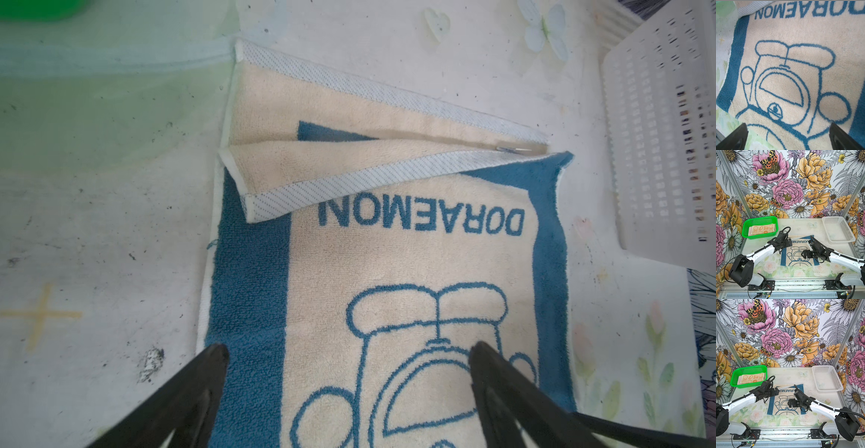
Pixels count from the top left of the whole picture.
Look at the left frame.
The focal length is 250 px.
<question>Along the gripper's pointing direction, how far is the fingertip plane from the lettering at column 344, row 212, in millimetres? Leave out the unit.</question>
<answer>117</answer>
